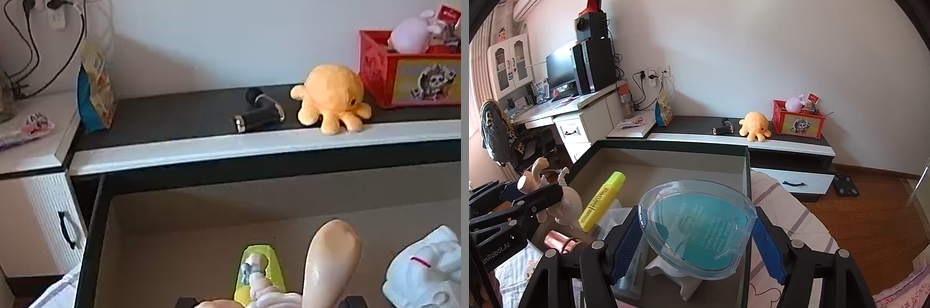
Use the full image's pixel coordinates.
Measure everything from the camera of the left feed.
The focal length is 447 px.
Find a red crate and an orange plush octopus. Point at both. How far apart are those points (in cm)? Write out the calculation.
Red crate: at (421, 69), depth ≈ 111.8 cm
Orange plush octopus: at (334, 98), depth ≈ 104.1 cm
Difference in the image plane ≈ 27.6 cm
Depth difference = 111.8 − 104.1 = 7.7 cm
Straight-line distance = √(difference in the image plane² + depth difference²) = √(27.6² + 7.7²) = 28.7 cm
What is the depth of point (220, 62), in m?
1.244
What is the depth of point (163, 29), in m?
1.159
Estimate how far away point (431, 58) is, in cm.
110.0
